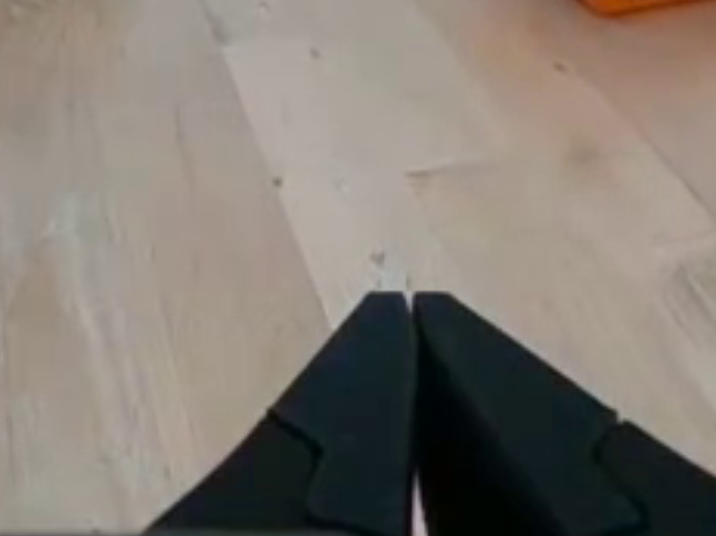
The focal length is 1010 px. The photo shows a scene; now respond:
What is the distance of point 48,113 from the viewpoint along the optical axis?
0.372m

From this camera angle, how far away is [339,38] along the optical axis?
1.382 feet

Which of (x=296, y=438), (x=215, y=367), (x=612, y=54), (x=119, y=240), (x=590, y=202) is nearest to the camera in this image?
(x=296, y=438)

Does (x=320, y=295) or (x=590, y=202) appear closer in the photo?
(x=320, y=295)

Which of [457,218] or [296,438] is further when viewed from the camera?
[457,218]

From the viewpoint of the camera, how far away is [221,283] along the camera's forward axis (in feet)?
1.032

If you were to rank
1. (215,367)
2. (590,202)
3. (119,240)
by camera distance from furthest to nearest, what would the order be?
(590,202)
(119,240)
(215,367)

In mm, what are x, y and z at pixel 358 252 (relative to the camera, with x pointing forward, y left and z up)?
(327, 0, 6)

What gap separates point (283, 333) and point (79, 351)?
6.0 cm

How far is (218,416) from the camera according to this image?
278 millimetres

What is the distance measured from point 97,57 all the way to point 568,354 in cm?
22.5

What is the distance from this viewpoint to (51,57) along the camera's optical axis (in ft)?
1.313

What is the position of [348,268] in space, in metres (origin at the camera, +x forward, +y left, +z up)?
(0.322, 0.003, 0.001)

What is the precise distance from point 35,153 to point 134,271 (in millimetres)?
74

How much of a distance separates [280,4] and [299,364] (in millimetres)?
208

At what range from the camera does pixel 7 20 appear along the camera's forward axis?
418mm

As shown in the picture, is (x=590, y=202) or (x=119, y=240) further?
(x=590, y=202)

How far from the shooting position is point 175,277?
0.314 m

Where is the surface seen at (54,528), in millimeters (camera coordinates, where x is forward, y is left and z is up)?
(251, 75, -63)

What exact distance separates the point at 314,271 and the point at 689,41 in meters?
0.217

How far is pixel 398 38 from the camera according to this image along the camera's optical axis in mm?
424

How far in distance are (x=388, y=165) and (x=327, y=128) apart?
0.031 meters

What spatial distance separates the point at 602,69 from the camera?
0.415 m
